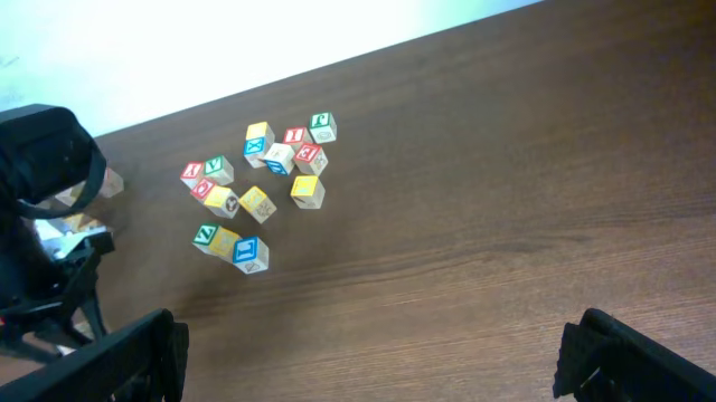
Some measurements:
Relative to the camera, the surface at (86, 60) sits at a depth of 23.3 inches.
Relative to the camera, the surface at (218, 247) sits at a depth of 17.2 inches.
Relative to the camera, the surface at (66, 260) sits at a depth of 12.2 inches.
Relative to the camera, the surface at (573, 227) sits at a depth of 14.4 inches.
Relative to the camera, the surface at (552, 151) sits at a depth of 16.7 inches.
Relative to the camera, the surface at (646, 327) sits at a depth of 11.9 inches.
